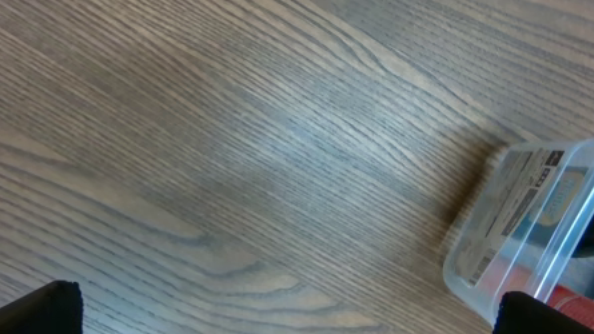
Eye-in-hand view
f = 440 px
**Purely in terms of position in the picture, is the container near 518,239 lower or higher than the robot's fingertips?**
higher

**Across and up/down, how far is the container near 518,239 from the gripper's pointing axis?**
right: 4.8 in / down: 2.6 in

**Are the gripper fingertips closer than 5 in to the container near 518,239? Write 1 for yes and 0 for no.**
0

